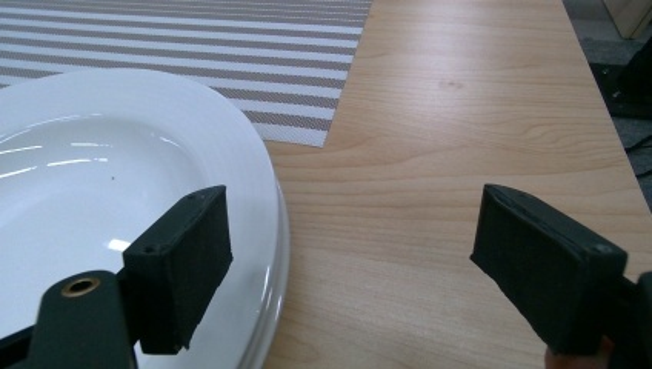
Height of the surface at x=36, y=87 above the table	6 cm
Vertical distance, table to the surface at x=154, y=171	4 cm
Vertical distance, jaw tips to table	6 cm
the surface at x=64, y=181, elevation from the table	3 cm
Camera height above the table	16 cm
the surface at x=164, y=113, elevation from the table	5 cm
